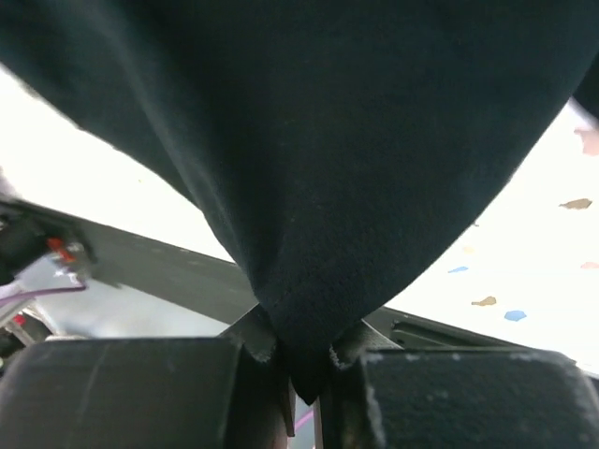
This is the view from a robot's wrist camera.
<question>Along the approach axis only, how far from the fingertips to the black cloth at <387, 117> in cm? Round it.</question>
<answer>Approx. 7 centimetres</answer>
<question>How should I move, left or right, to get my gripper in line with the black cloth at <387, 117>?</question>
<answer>Right</answer>
